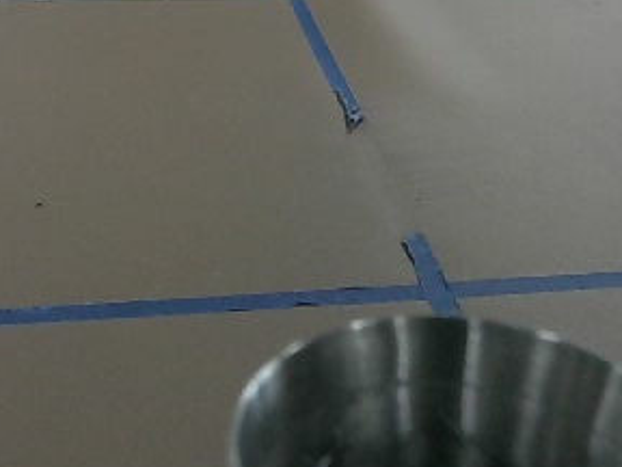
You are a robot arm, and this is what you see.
The camera sees the surface at (610, 329) at a depth of 13 inches.
The difference in camera distance, the surface at (314, 104) minus the surface at (553, 243), is 5 inches.
The camera sees the surface at (305, 102) at a depth of 20 inches.
The scene depth at the surface at (422, 433) is 5 inches.
The photo places the surface at (318, 11) at a depth of 26 inches.
The scene depth at the surface at (532, 94) is 21 inches.
